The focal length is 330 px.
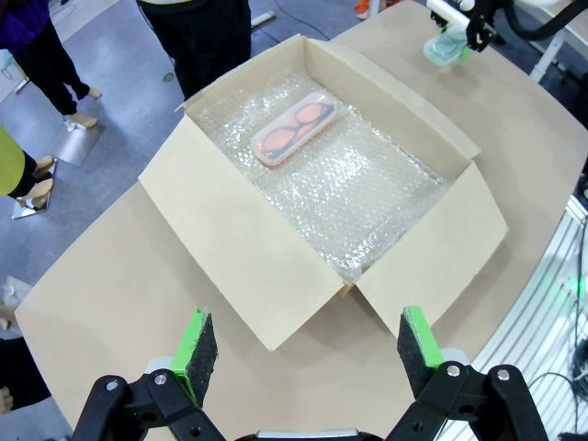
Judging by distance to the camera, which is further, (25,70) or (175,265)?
(25,70)

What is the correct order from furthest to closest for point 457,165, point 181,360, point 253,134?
point 253,134 > point 457,165 > point 181,360

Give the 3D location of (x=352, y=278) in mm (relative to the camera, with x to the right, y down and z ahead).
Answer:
(76, 69, 427)

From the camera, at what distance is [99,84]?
6.225 ft

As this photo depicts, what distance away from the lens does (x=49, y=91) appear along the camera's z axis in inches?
52.89

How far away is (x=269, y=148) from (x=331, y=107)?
0.440 ft

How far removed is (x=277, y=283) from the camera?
15.83 inches

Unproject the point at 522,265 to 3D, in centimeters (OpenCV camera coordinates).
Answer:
(38.2, 6.6, 46.4)

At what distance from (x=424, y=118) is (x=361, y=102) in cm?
12.4

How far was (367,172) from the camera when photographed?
0.523 metres

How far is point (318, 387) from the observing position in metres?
0.426

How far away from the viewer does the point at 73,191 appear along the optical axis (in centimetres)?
160.2

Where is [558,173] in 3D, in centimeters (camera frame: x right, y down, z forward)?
(53.6, -10.7, 52.0)

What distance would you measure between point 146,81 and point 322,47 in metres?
1.776

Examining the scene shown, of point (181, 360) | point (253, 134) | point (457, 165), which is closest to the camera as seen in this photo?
point (181, 360)

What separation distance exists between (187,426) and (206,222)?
0.384 meters

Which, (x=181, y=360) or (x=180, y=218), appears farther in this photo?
(x=180, y=218)

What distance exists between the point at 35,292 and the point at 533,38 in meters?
1.008

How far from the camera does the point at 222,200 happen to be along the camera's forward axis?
1.437 feet

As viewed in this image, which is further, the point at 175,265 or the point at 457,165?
the point at 175,265

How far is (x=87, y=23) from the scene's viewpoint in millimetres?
2248

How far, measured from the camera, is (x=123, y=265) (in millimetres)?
501

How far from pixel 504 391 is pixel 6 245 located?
232.4 cm
